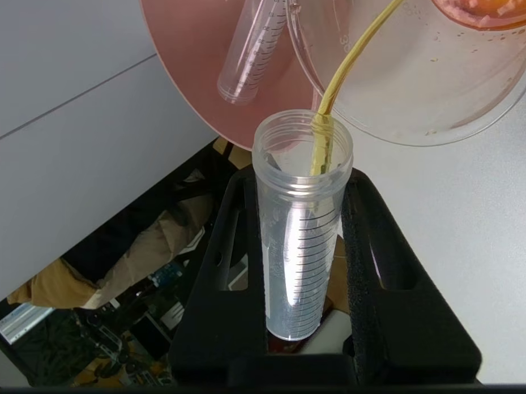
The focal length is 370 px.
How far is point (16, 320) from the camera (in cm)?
252.4
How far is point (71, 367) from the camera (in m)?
2.481
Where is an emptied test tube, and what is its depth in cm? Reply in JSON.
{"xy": [261, 22], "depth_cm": 23.1}
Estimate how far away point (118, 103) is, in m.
0.451
